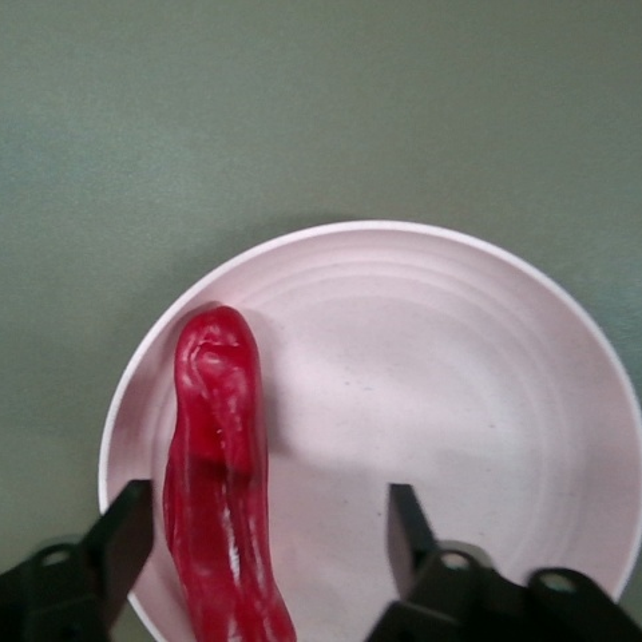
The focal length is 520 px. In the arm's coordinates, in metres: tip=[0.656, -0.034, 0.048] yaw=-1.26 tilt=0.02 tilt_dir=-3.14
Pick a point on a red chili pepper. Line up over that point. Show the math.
Red chili pepper: at (216, 475)
Spot straight below the gripper: (273, 497)
Error right in the picture: about -0.018 m
Error up in the picture: about 0.011 m
Picture right, in the arm's axes = (cos(yaw), sin(yaw)) = (cos(-1.26), sin(-1.26)) = (0.306, -0.952)
Picture up, in the arm's axes = (-sin(yaw), cos(yaw)) = (0.952, 0.306)
Move = error right * picture right + error up * picture up = -0.018 * (0.306, -0.952) + 0.011 * (0.952, 0.306) = (0.005, 0.021) m
Goal = tip + move = (0.656, -0.034) + (0.005, 0.021) = (0.661, -0.013) m
Length of the move = sqrt(0.005^2 + 0.021^2) = 0.022 m
Lined up before the move (within 0.02 m)? 0.022 >= 0.02, so no
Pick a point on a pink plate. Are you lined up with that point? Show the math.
Pink plate: at (430, 364)
Spot straight below the gripper: (273, 497)
Error right in the picture: about 0.060 m
Error up in the picture: about 0.043 m
Picture right, in the arm's axes = (cos(yaw), sin(yaw)) = (cos(-1.26), sin(-1.26)) = (0.306, -0.952)
Picture up, in the arm's axes = (-sin(yaw), cos(yaw)) = (0.952, 0.306)
Move = error right * picture right + error up * picture up = 0.060 * (0.306, -0.952) + 0.043 * (0.952, 0.306) = (0.059, -0.044) m
Goal = tip + move = (0.656, -0.034) + (0.059, -0.044) = (0.715, -0.078) m
Length of the move = sqrt(0.059^2 + (-0.044)^2) = 0.074 m
Lined up (within 0.02 m)? 0.074 >= 0.02, so no
